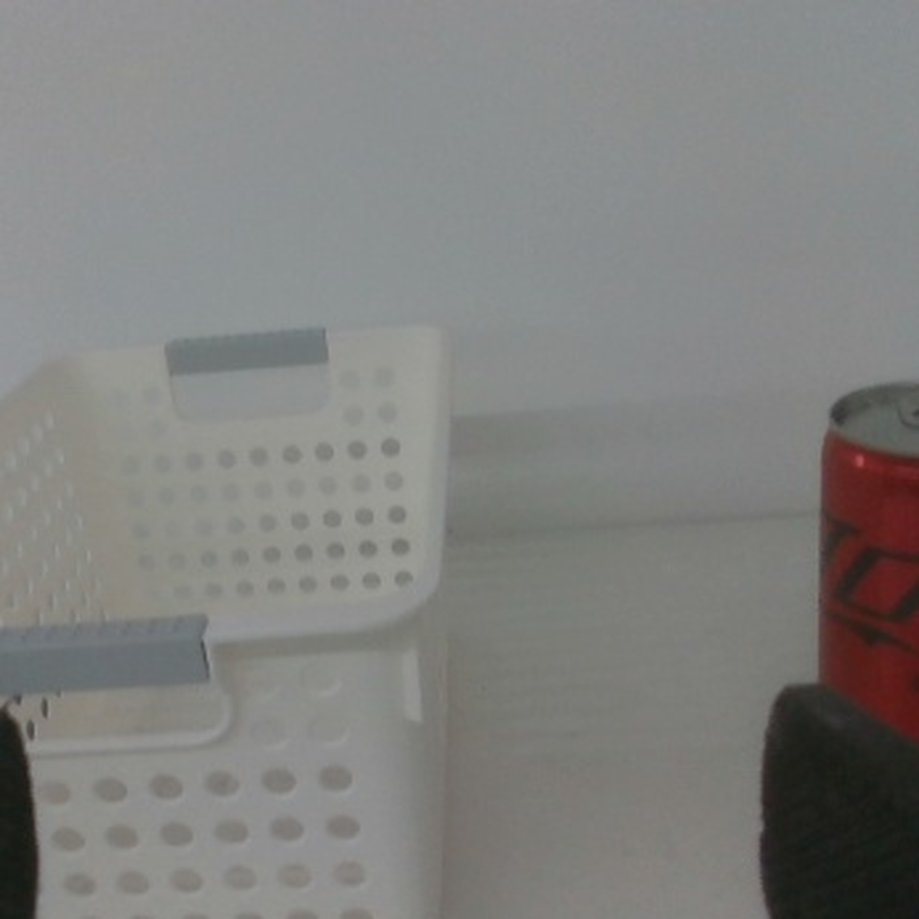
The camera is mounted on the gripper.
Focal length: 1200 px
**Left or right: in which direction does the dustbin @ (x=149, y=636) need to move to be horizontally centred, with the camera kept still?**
right

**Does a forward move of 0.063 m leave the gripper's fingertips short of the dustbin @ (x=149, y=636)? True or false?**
true

